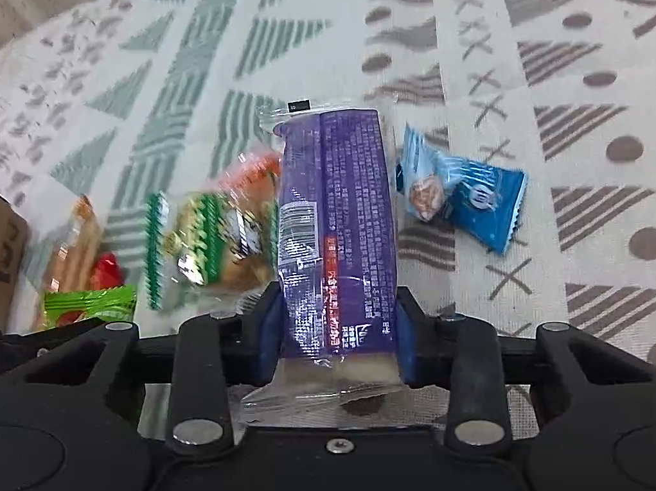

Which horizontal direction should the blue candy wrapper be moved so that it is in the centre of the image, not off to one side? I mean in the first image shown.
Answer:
left
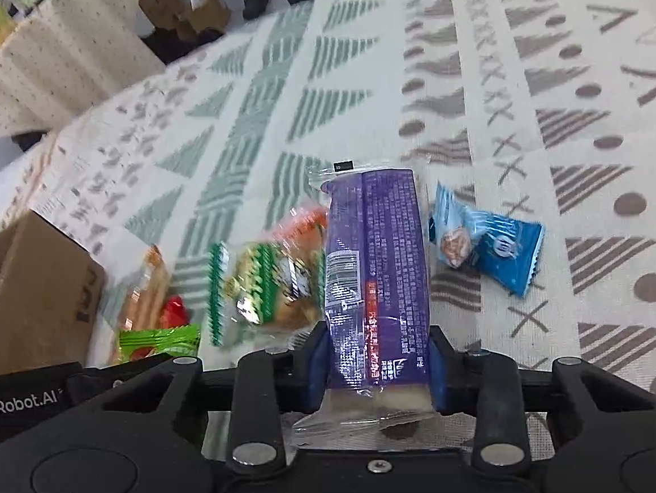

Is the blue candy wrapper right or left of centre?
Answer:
right
